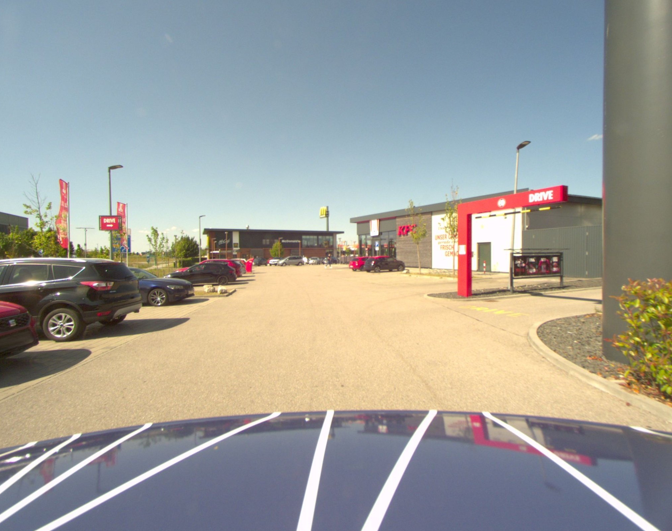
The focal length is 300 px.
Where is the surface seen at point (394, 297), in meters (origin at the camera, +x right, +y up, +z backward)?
(2.30, -1.27, -12.18)

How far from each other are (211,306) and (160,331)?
375 centimetres

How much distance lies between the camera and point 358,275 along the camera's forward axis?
81.1 ft

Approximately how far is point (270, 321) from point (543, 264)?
1090 cm

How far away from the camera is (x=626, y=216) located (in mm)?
4303

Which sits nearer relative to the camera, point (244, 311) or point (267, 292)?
point (244, 311)

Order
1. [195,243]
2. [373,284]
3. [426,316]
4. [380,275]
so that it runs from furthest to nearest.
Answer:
[195,243] → [380,275] → [373,284] → [426,316]

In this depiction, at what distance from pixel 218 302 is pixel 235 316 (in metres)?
3.65

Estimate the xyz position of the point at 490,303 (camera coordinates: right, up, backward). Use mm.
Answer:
(5109, -1272, -10209)

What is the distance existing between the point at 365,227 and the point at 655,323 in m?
36.7

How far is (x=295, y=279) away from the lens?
2267 cm

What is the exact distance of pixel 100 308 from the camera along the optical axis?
6.12 metres

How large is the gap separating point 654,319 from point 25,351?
26.4ft

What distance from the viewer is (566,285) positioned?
1449 centimetres

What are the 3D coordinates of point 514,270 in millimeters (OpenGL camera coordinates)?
(6716, -184, -11584)

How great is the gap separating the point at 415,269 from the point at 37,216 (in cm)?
2750

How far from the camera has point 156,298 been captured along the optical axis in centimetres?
1057

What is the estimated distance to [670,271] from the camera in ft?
13.1

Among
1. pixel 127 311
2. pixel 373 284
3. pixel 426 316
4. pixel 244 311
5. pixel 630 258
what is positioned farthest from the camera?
pixel 373 284

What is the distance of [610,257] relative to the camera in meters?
4.55

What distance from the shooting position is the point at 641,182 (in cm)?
415

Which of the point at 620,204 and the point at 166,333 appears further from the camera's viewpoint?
the point at 166,333

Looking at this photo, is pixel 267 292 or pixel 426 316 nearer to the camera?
pixel 426 316
